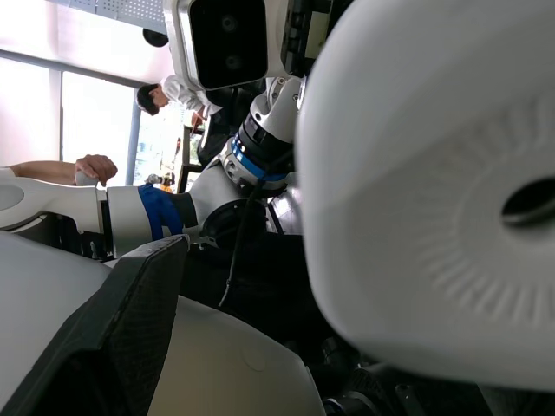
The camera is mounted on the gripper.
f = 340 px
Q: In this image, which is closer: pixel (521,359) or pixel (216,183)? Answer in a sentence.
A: Of pixel (521,359) and pixel (216,183), the lower depth value goes to pixel (521,359).
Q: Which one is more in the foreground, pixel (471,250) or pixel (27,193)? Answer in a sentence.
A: Looking at pixel (471,250) and pixel (27,193), the camera sits closer to pixel (471,250).
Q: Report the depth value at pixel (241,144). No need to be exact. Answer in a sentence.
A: The depth of pixel (241,144) is 287 millimetres.
